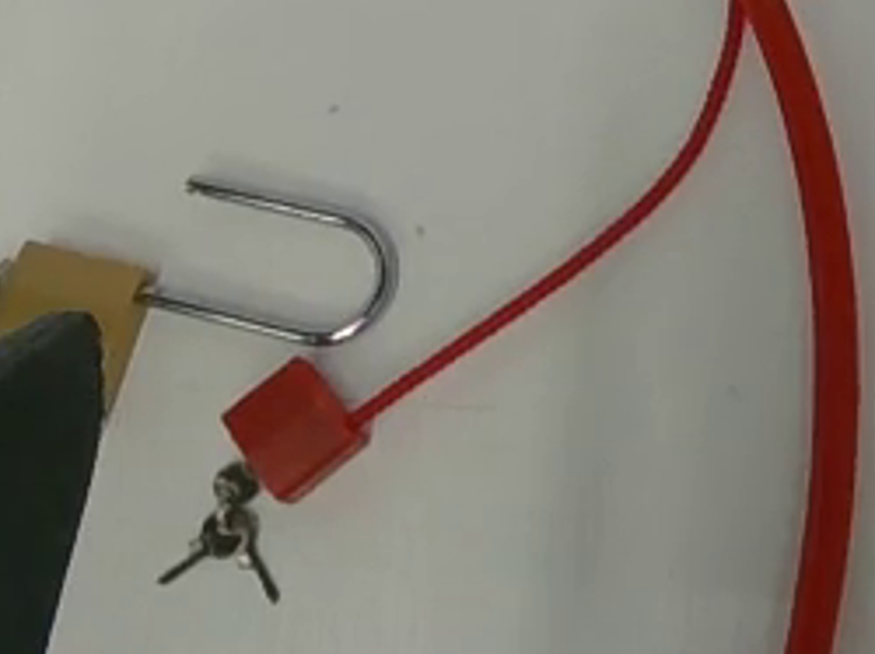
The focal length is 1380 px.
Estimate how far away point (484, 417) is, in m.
0.42
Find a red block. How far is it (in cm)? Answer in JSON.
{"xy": [288, 428], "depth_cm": 41.0}
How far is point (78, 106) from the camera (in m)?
0.49
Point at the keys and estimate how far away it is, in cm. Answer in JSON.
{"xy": [222, 536], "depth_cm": 42.0}
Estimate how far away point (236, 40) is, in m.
0.48
